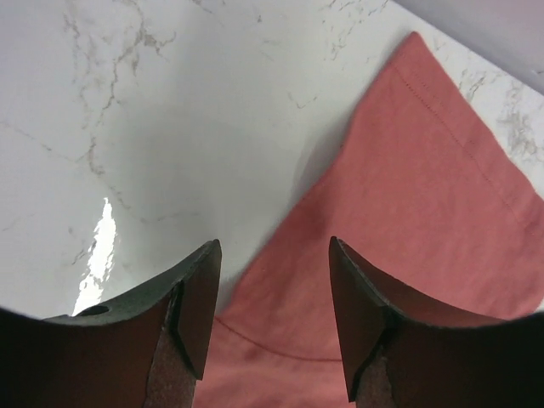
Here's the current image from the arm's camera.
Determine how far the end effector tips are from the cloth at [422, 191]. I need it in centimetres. 9.7
